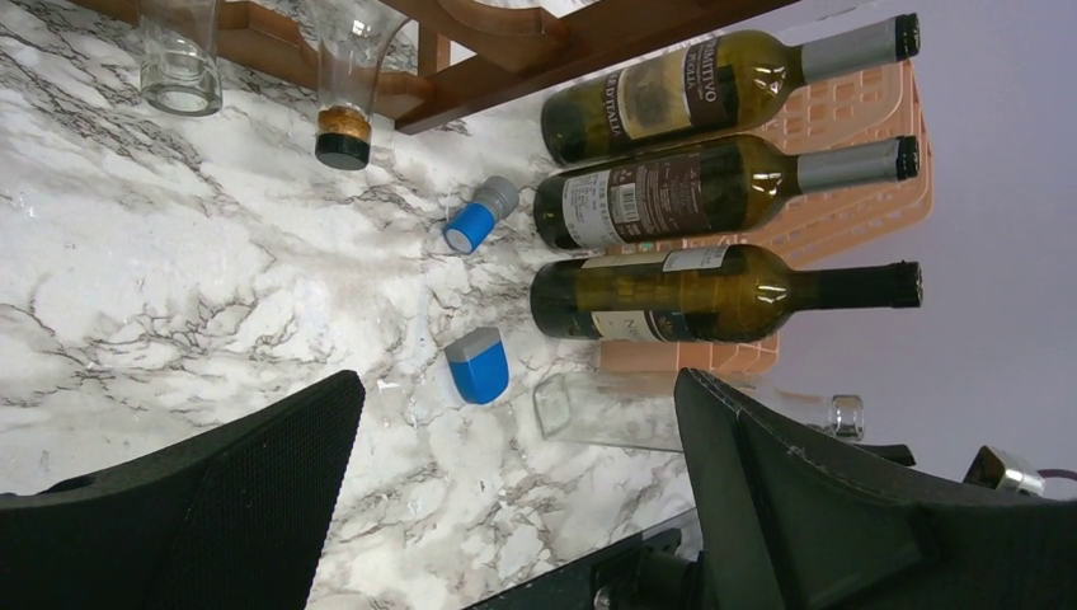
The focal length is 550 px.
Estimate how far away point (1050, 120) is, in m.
0.672
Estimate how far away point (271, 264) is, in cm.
31.8
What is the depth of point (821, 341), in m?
0.816
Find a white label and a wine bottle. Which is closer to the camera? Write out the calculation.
White label: at (584, 196), depth ≈ 46.3 cm
Wine bottle: at (715, 88), depth ≈ 41.0 cm
Comparison: 41.0 < 46.3
Closer to the camera: wine bottle
